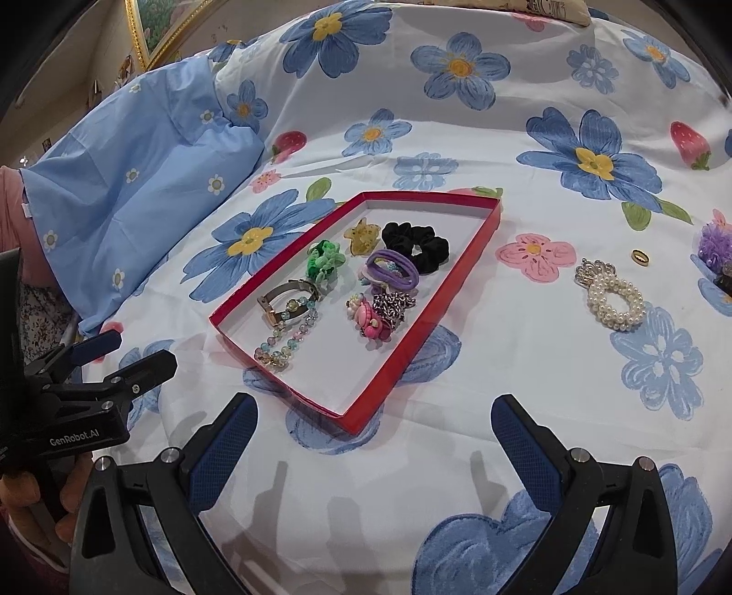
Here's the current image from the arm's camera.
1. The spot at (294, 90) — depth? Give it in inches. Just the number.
19.0
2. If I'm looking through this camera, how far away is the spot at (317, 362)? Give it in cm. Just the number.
22.3
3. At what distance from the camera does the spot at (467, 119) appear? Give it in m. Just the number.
0.413
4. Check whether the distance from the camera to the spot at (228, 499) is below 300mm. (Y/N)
Y
